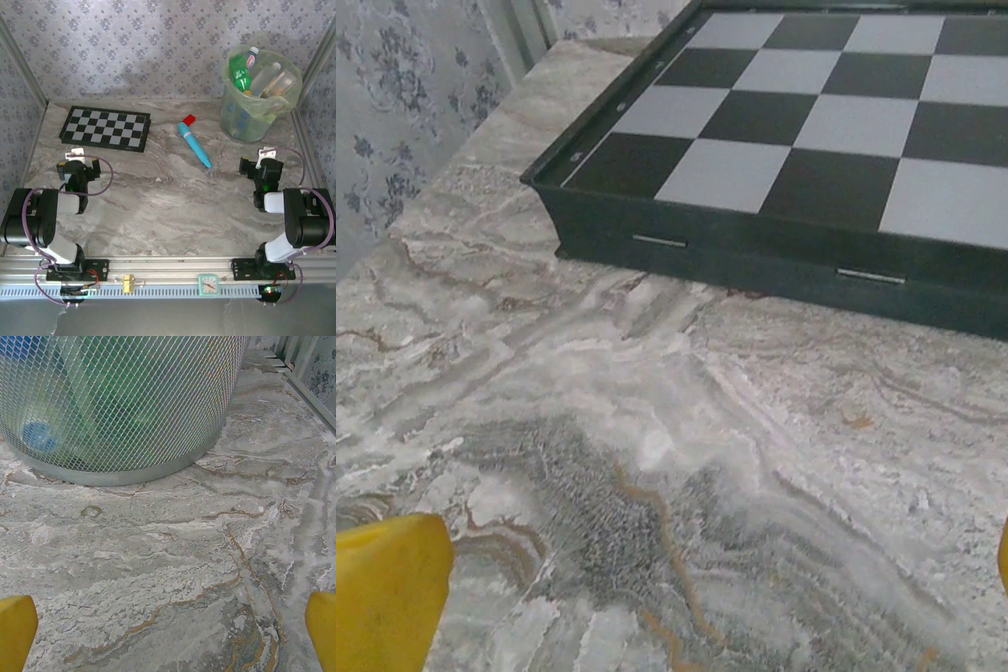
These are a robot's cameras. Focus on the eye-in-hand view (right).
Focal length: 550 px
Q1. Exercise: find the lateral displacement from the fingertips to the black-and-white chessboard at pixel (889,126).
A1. Right 0.063 m.

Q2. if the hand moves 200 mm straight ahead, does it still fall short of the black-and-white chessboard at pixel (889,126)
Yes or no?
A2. No.

